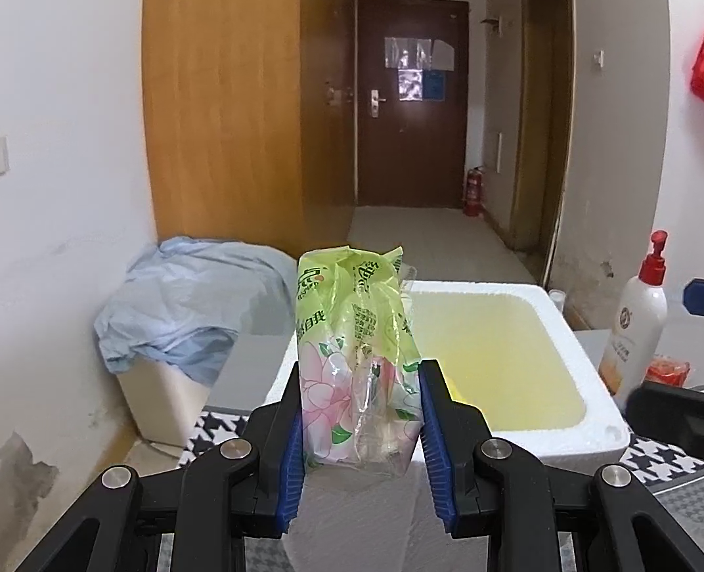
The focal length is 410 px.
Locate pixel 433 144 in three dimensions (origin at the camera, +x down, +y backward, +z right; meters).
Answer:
(-1.329, -3.601, 0.770)

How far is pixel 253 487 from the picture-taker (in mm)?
75

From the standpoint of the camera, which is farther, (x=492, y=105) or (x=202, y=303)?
(x=492, y=105)

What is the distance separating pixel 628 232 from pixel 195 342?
1591 mm

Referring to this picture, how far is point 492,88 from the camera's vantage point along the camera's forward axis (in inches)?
121.82

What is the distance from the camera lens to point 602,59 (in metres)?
1.343

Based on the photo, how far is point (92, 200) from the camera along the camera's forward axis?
1.023 metres

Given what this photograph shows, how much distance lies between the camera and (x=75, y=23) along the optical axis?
755 mm

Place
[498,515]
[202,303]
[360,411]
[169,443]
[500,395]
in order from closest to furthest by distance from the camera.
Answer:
[498,515]
[360,411]
[500,395]
[202,303]
[169,443]

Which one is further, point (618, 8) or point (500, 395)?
point (618, 8)

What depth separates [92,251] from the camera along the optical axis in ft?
3.425

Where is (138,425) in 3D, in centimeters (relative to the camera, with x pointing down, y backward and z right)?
(48.7, -120.3, -73.7)

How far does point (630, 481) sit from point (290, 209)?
53.81 inches

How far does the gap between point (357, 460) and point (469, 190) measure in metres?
3.779

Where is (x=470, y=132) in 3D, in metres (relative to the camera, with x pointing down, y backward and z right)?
(-1.449, -3.516, 1.120)

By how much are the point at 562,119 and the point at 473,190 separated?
1.532 metres

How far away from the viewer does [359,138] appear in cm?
362.5

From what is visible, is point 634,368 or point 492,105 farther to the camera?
point 492,105

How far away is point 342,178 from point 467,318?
8.040ft

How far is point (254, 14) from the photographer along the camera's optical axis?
1.067 metres

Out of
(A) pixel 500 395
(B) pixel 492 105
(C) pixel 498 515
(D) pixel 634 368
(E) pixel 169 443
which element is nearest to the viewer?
(C) pixel 498 515

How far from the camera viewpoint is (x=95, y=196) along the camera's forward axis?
3.385 ft

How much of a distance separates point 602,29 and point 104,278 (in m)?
2.220
